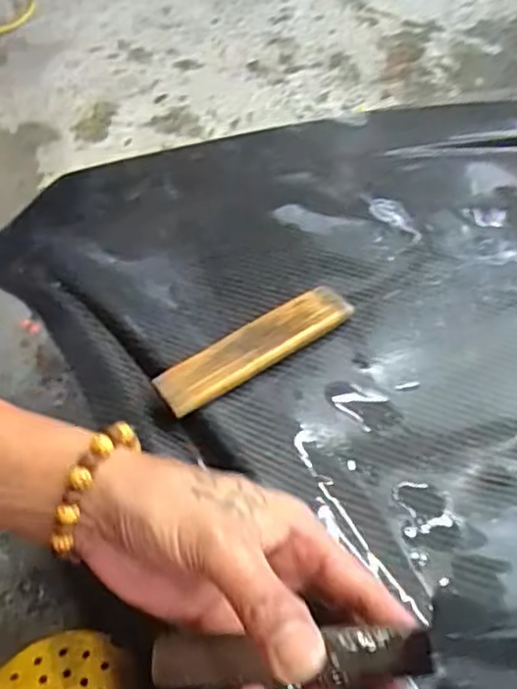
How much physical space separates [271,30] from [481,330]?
3.484ft

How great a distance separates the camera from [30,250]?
0.59 m

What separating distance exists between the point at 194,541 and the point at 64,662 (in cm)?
44.1

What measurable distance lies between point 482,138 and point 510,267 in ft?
0.58

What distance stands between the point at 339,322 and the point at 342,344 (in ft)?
0.05

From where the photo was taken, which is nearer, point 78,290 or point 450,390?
point 450,390

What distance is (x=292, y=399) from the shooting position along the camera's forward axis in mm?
472

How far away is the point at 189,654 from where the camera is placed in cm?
29.0

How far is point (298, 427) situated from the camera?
46.2 centimetres

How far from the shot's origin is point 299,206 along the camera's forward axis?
587mm

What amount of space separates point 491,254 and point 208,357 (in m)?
0.24

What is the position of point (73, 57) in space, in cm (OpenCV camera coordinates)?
(-35.9, -55.5, 130.4)

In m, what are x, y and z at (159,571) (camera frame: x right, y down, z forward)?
(-0.045, 0.103, 0.306)

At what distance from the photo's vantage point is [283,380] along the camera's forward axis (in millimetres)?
479

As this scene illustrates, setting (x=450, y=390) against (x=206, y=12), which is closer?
(x=450, y=390)

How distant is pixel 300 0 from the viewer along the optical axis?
1405 millimetres

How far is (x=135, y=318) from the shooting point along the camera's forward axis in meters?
0.52

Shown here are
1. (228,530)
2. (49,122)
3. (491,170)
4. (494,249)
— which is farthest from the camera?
(49,122)

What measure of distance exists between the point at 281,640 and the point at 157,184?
0.47 m

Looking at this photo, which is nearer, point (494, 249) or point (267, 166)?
point (494, 249)

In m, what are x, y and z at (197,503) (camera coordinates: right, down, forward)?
(-0.026, 0.067, 0.286)

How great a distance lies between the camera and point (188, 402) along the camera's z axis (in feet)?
1.49

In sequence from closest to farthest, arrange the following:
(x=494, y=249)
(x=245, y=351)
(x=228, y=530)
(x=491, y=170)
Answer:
1. (x=228, y=530)
2. (x=245, y=351)
3. (x=494, y=249)
4. (x=491, y=170)
